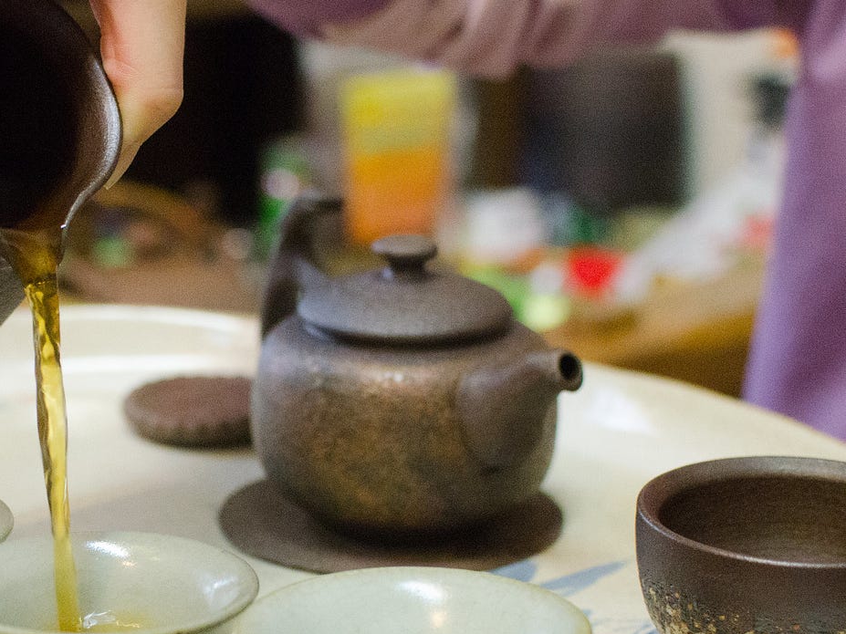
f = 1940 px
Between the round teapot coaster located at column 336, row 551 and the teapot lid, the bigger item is the round teapot coaster.
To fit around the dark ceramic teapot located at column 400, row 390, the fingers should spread 8.9 centimeters.
